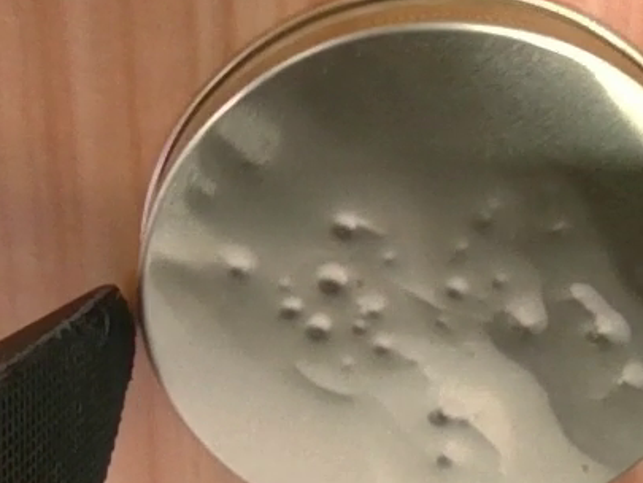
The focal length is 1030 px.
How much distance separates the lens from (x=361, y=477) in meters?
0.155

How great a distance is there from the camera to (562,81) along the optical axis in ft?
0.411

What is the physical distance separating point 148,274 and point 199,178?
1.6 centimetres

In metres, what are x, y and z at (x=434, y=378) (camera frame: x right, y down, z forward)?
(0.016, 0.019, 0.146)

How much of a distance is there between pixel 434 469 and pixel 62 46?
0.262ft

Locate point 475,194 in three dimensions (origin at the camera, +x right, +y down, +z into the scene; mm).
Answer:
(20, -6, 133)

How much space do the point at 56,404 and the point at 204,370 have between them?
2.7 cm

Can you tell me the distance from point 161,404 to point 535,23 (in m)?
0.084

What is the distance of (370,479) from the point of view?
6.12 inches

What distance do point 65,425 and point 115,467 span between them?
0.047 m

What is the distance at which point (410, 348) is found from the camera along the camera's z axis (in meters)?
0.144

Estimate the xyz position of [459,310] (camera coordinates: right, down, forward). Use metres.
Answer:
(0.019, 0.009, 0.141)

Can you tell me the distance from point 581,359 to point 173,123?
0.066 metres

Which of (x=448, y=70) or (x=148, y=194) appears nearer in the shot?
(x=448, y=70)

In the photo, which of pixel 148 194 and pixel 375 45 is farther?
pixel 148 194

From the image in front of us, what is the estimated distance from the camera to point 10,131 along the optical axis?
14.6 centimetres

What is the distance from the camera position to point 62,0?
0.450 ft

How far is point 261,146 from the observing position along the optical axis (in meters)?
0.132

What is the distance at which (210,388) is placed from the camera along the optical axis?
0.488ft

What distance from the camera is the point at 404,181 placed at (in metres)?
0.132
